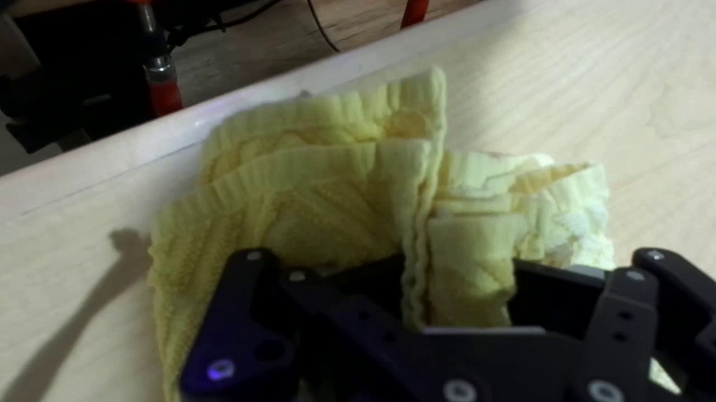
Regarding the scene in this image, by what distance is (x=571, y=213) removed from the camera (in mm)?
143

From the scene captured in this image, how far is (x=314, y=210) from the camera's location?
0.438ft

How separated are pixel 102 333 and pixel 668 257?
180mm

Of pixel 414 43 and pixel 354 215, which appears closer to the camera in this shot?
pixel 354 215

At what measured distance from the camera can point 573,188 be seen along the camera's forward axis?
0.144m

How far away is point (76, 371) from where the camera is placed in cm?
13.5

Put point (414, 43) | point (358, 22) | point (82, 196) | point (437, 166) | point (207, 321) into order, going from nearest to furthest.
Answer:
point (207, 321) < point (437, 166) < point (82, 196) < point (414, 43) < point (358, 22)

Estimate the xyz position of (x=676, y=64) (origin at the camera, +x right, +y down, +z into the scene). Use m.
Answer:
(0.195, -0.085, 0.254)

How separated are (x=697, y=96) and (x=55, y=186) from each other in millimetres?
335

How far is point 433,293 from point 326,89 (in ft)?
0.380

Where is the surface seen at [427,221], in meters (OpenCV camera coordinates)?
(0.021, 0.006, 0.126)

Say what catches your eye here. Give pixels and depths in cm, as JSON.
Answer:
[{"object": "towel", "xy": [324, 218], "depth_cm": 13.4}]

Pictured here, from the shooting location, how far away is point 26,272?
144mm

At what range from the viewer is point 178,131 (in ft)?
0.575

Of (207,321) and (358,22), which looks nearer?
(207,321)

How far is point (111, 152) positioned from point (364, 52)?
125 millimetres

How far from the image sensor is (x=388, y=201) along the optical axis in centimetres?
13.3

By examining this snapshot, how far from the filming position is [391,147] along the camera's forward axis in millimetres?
130
